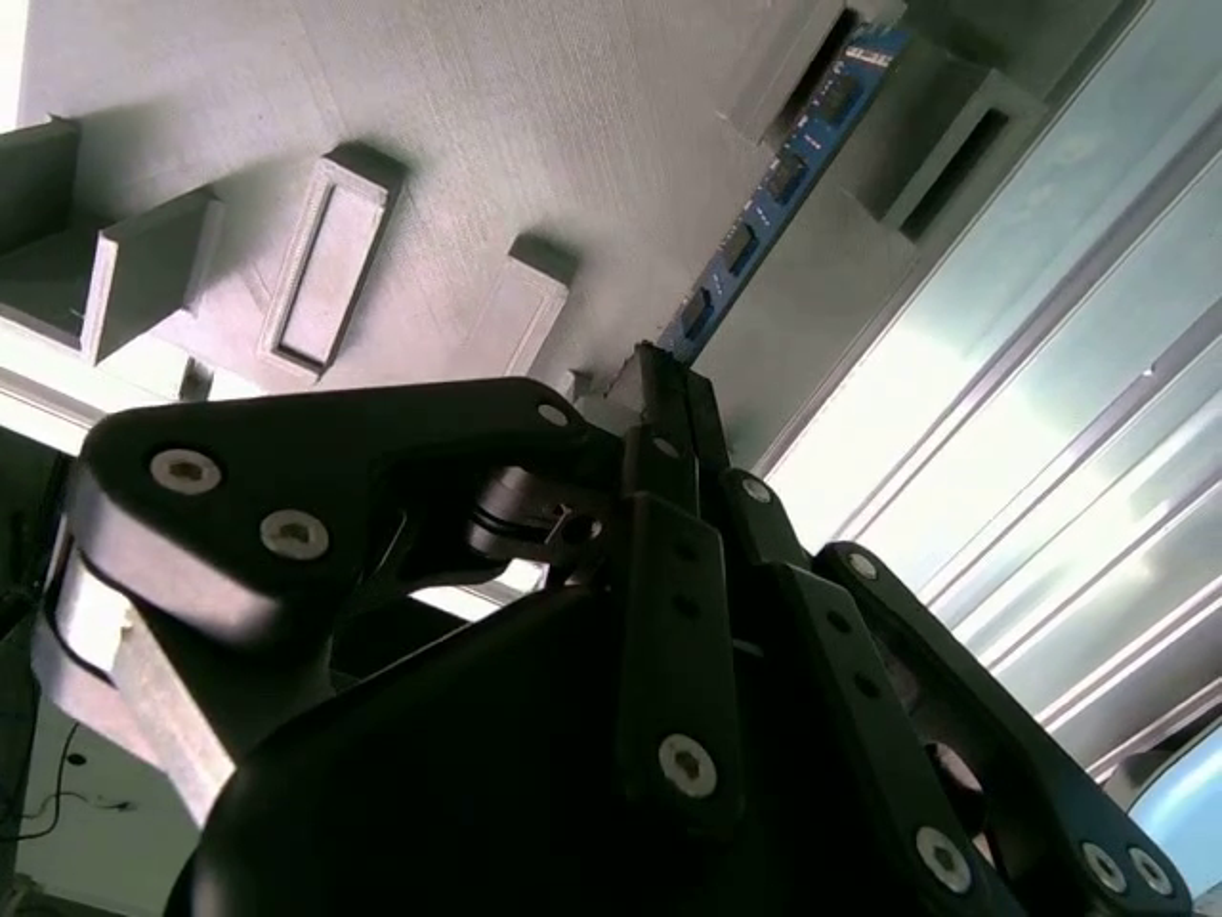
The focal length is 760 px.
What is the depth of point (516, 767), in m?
0.07
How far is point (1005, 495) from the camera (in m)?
0.23
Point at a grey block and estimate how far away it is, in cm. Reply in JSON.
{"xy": [354, 186], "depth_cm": 17.3}
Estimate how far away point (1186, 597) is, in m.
0.25
